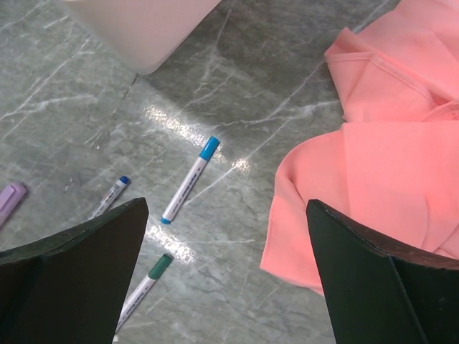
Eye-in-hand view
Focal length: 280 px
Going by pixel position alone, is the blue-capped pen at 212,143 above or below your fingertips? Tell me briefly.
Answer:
In the image, the blue-capped pen at 212,143 is above the fingertips.
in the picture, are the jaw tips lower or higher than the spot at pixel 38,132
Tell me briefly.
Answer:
In the picture, the jaw tips appear lower than the spot at pixel 38,132.
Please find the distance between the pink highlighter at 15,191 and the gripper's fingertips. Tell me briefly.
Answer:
Around 0.382 metres to the pink highlighter at 15,191.
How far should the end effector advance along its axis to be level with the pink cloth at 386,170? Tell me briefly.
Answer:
Around 0.097 metres forward.
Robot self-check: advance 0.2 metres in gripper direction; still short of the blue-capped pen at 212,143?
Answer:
no
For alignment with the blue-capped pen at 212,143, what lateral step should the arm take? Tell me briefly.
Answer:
About 0.024 metres to the left.
